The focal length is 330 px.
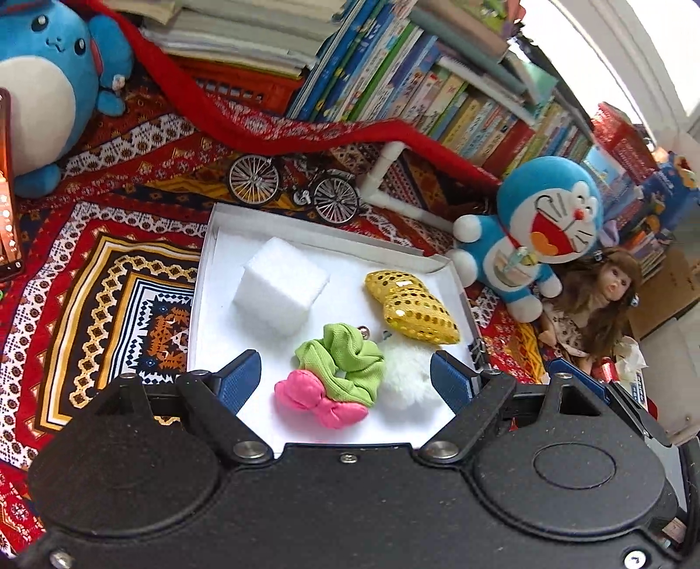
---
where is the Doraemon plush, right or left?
right
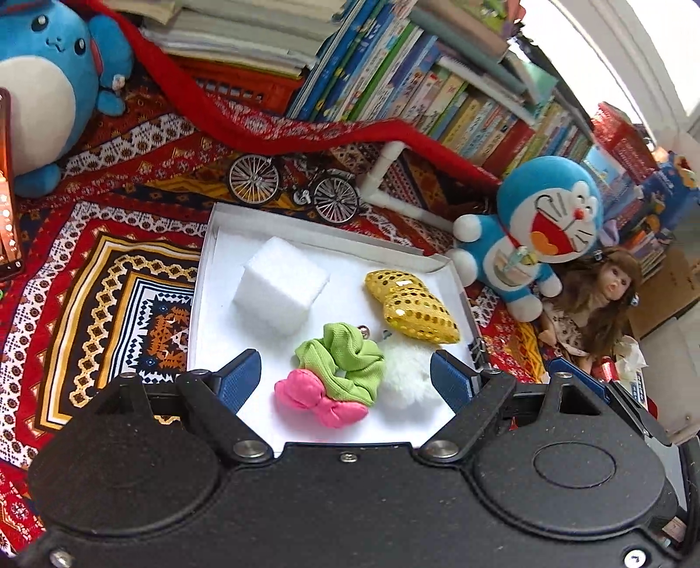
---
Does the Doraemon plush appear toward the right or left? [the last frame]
right
